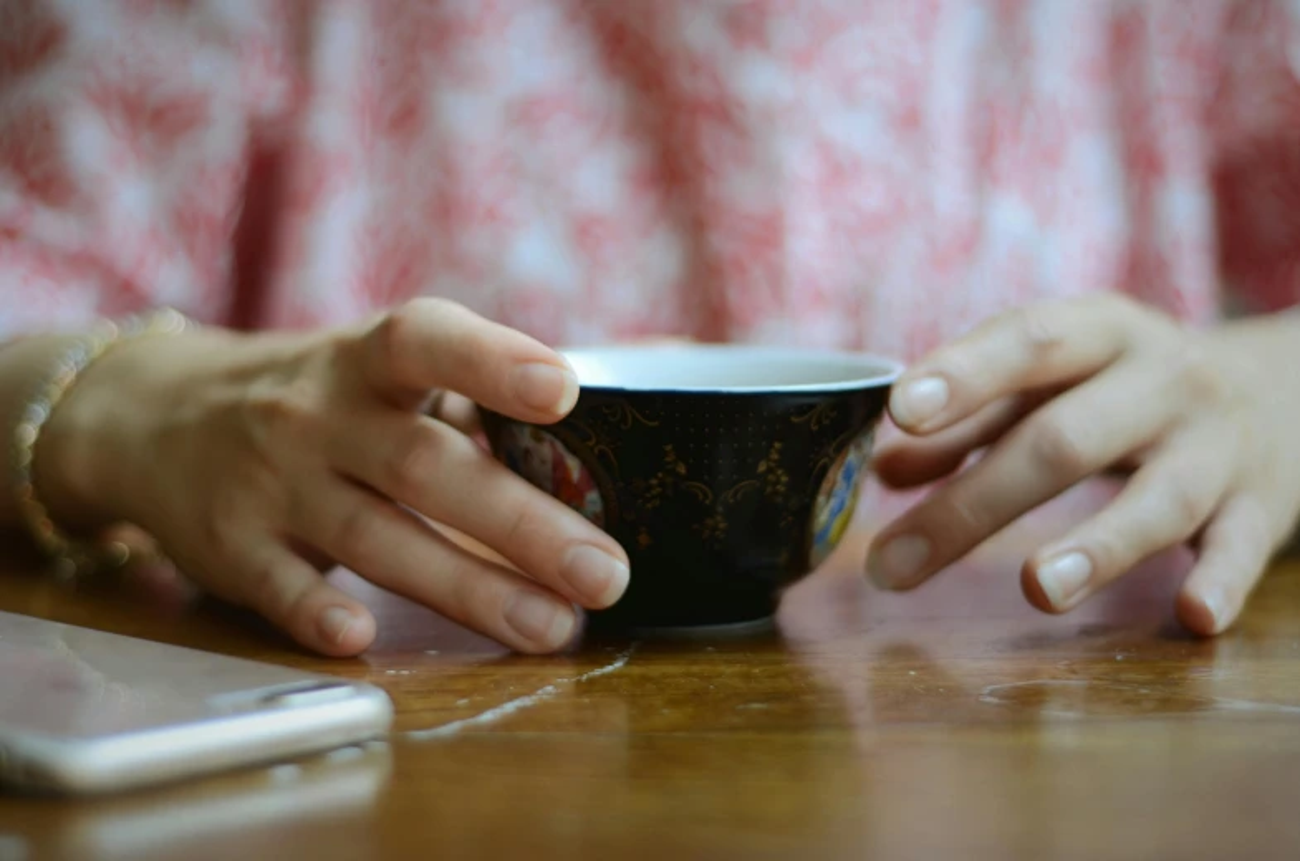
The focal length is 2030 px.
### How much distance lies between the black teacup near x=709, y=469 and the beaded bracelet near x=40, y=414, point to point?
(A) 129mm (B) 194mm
(B)

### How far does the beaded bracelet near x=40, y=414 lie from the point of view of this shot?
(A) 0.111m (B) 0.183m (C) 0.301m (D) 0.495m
(D)

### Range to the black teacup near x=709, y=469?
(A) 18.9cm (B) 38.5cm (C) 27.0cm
(B)

